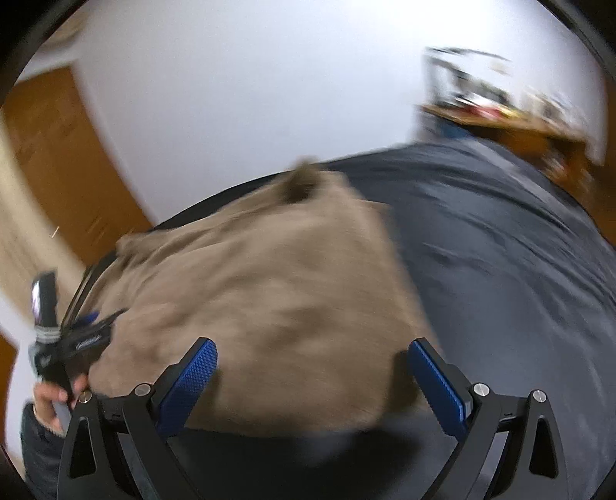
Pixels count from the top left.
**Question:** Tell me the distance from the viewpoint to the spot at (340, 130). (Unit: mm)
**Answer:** around 1330mm

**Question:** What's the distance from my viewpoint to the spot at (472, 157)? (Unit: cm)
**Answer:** around 29.6cm

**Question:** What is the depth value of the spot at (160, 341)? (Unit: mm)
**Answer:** around 165mm

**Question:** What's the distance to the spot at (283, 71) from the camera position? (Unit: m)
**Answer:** around 1.025m

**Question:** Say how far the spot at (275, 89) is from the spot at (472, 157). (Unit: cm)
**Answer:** around 126.4cm

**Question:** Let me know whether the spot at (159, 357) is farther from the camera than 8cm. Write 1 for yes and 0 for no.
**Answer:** 1

